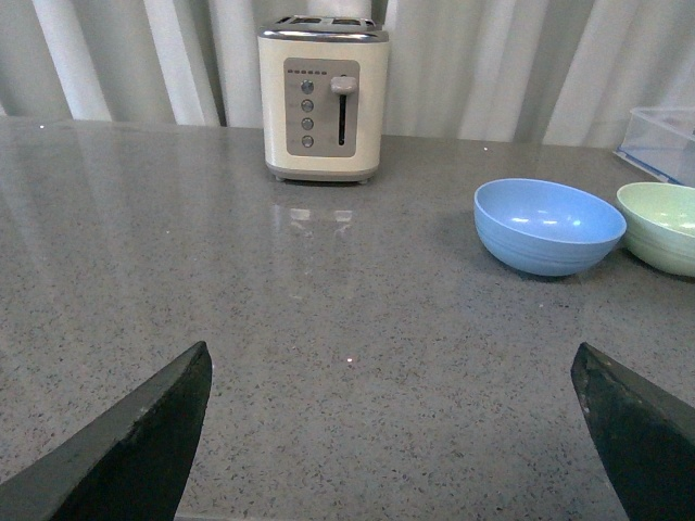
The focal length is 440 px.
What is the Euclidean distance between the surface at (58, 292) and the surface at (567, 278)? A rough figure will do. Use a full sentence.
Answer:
A straight line from the surface at (58, 292) to the surface at (567, 278) would be 465 mm long.
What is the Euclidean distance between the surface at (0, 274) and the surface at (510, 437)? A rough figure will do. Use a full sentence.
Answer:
A straight line from the surface at (0, 274) to the surface at (510, 437) would be 443 mm long.
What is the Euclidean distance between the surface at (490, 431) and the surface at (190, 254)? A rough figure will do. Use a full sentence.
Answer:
A straight line from the surface at (490, 431) to the surface at (190, 254) would be 315 mm long.
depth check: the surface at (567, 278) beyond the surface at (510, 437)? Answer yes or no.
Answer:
Yes
